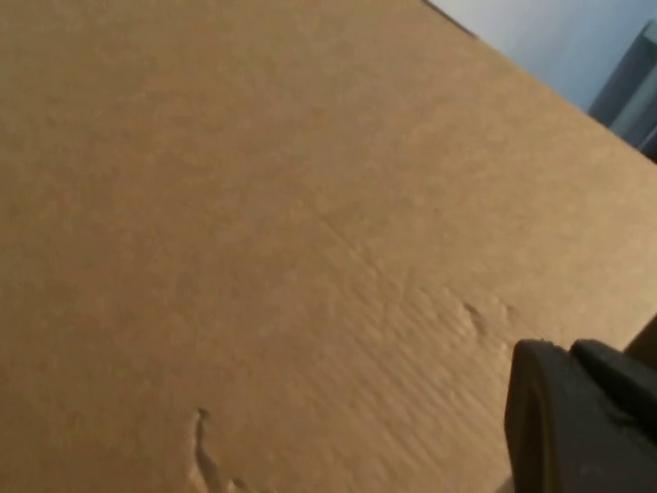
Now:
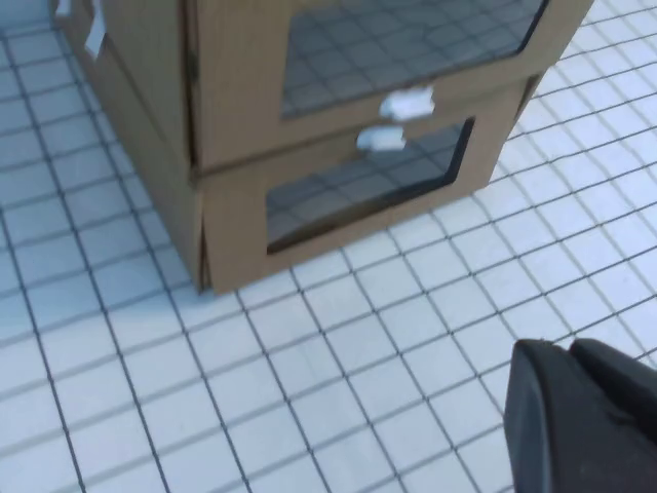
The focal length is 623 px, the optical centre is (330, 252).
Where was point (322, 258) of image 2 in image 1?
out of view
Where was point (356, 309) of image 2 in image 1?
out of view
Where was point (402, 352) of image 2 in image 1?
out of view
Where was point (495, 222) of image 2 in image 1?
out of view
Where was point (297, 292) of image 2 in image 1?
out of view
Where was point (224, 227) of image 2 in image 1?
out of view
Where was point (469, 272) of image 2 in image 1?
out of view
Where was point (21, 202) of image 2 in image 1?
out of view
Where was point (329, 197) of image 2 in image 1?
out of view
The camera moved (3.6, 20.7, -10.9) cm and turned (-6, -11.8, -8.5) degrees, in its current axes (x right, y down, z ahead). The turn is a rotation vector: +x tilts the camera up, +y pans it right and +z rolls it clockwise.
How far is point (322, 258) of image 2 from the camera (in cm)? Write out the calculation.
Match in image 1: out of view, so can't triangulate
Depth ≈ 50.8 cm
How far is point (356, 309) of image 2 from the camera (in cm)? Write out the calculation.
Match in image 1: out of view, so can't triangulate
Depth ≈ 48.8 cm
